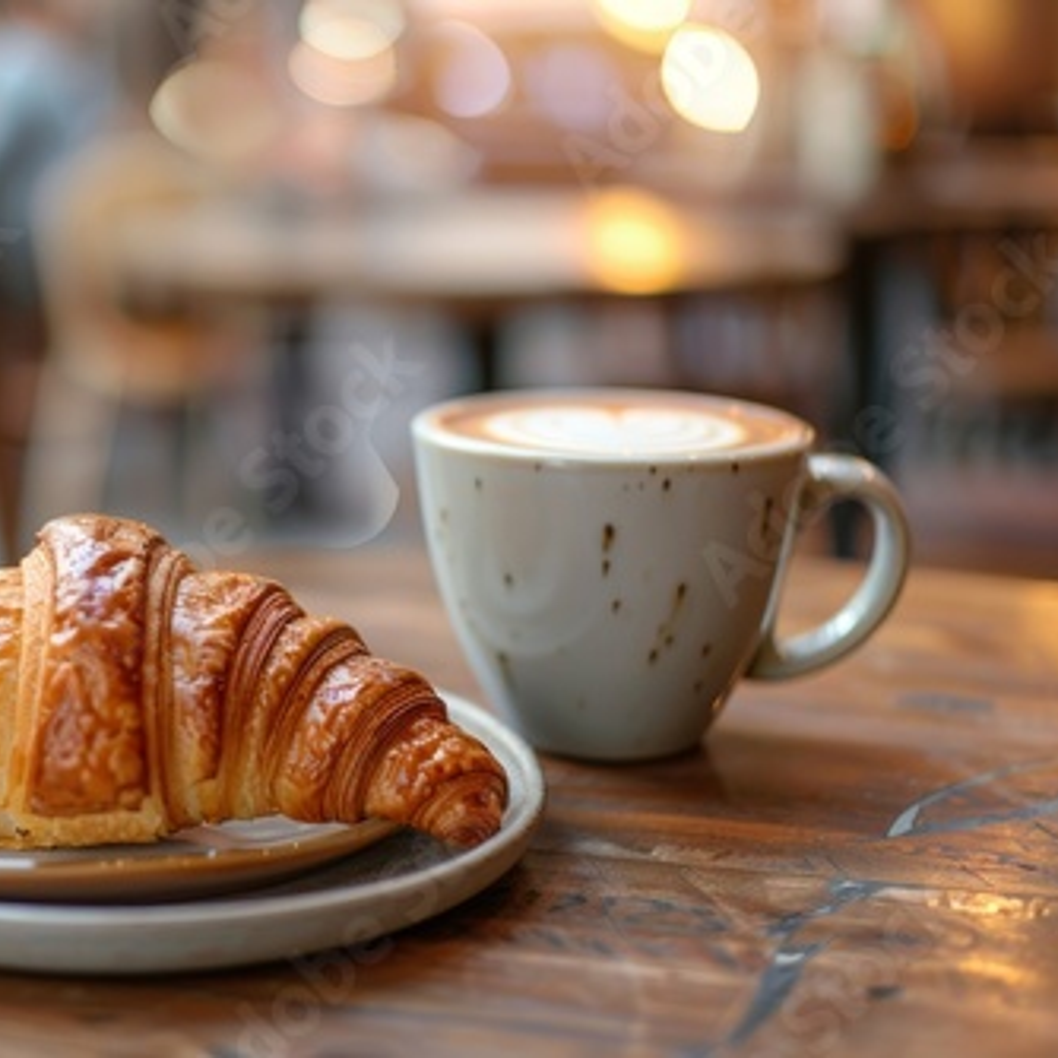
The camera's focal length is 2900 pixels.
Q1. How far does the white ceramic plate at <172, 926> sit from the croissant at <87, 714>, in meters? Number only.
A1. 0.05

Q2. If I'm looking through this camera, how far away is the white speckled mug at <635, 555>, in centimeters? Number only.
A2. 67

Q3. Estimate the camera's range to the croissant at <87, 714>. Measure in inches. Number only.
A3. 24

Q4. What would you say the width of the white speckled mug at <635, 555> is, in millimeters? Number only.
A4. 112

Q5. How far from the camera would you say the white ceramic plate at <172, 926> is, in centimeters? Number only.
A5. 57

